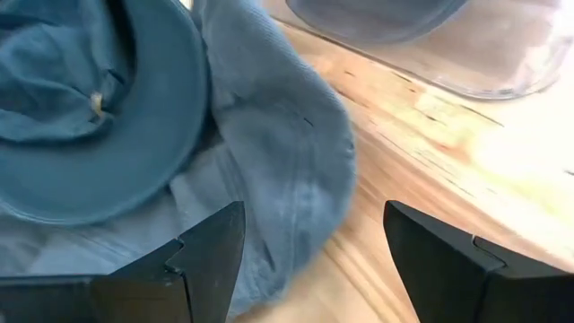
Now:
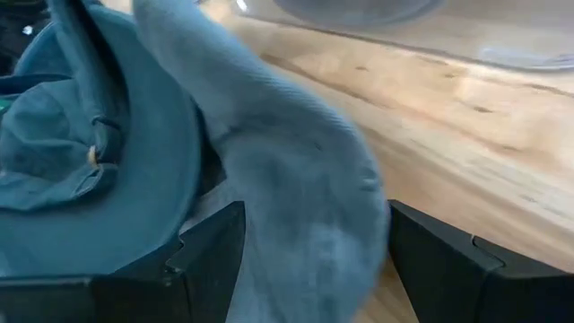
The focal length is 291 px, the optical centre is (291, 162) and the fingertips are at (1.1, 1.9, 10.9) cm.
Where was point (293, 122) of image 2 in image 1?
[295, 103]
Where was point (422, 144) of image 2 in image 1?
[385, 136]
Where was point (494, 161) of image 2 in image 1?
[433, 154]
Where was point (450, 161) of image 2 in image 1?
[403, 151]
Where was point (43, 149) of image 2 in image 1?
[35, 88]
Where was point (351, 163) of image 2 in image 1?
[336, 135]
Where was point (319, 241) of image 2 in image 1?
[301, 193]
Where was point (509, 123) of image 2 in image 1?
[446, 130]
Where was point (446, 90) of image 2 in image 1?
[409, 100]
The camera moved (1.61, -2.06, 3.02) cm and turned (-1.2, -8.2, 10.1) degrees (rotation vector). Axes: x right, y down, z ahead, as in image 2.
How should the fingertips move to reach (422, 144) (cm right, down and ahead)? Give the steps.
In image 1: (385, 136)
Lens distortion: small
Corrected for the turn = (385, 136) rotated by (1.2, 8.2, -10.1) degrees = (427, 107)
Disparity in y = 107 − 144 = -37 px
Pixels from centre = 107 − 162 = -55 px
Depth = (focal length × move down − pixels from centre × move ahead) / disparity = (291 × (-2.06) − (-55) × 3.02) / (-37) = (-599.46 − (-166.1)) / (-37) = -433.36 / (-37) = 11.7 cm
Right of the camera = (x − centre x) × depth / focal length = (422 − 291) × 11.7 / 291 = 5.3 cm
Down from the camera = (y − centre y) × depth / focal length = (144 − 162) × 11.7 / 291 = -0.7 cm
From the fingertips = (right, down, depth) − fingertips = (5.3, -0.7, 11.7) − (1.1, 1.9, 10.9) = (4.2, -2.6, 0.8) cm
Is that point where the fingertips would close? no
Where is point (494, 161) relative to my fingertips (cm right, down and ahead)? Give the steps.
In image 1: (433, 154)
Lens distortion: small
Corrected for the turn = (433, 154) rotated by (1.2, 8.2, -10.1) degrees = (484, 116)
Disparity in y = 116 − 161 = -45 px
Pixels from centre = 116 − 162 = -46 px
Depth = (focal length × move down − pixels from centre × move ahead) / disparity = (291 × (-2.06) − (-46) × 3.02) / (-45) = (-599.46 − (-138.92)) / (-45) = -460.54 / (-45) = 10.2 cm
Right of the camera = (x − centre x) × depth / focal length = (494 − 291) × 10.2 / 291 = 7.1 cm
Down from the camera = (y − centre y) × depth / focal length = (161 − 162) × 10.2 / 291 = 0.0 cm
From the fingertips = (right, down, depth) − fingertips = (7.1, 0.0, 10.2) − (1.1, 1.9, 10.9) = (6.0, -1.9, -0.7) cm
Is that point where the fingertips would close? no
